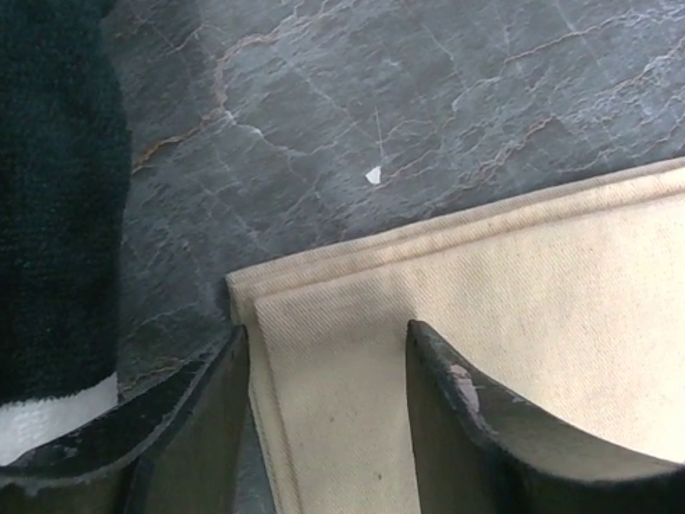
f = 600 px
Given point column 289, row 454 and point column 60, row 246, return the one closer to the camera.
A) point column 60, row 246 B) point column 289, row 454
A)
Please estimate how far point column 129, row 256 lies from point column 289, row 454.
A) 2.6 in B) 1.6 in C) 0.6 in D) 1.0 in
A)
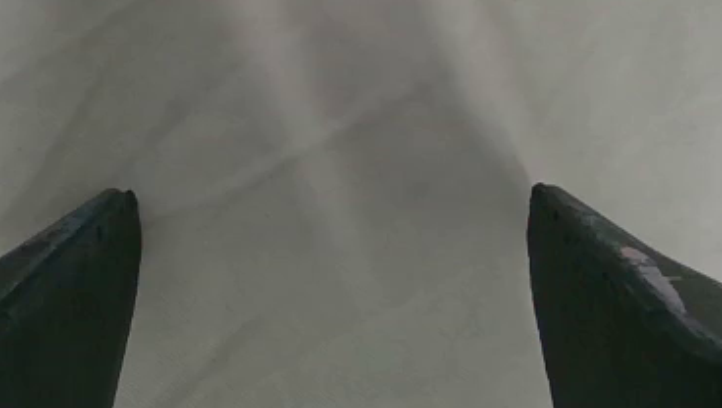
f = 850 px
Please estimate how far point column 675, row 393 lies from point column 161, row 306.
A) 15.0 in B) 7.5 in C) 3.7 in
C)
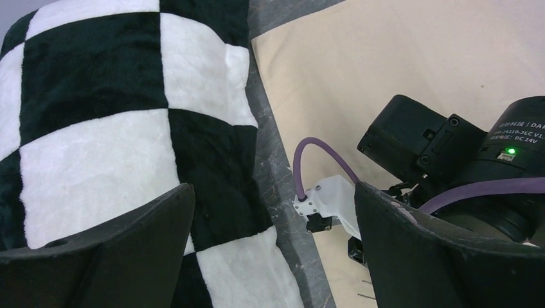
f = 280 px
Please estimate how far point column 522, row 178 lies from point column 463, row 85.
A) 25.0 in B) 12.8 in
B)
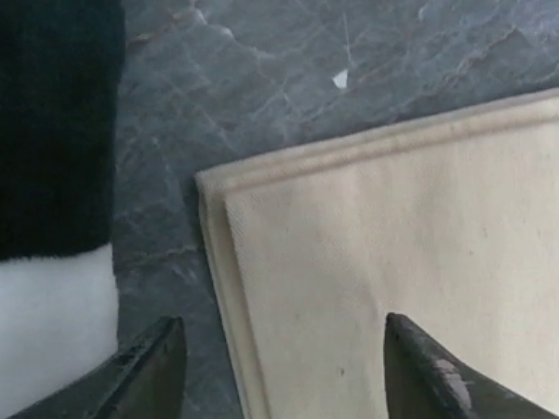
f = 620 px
Please estimate how far point column 166, row 6 lies from point column 445, row 208.
A) 2.3 in B) 3.6 in C) 0.9 in D) 1.5 in
B)
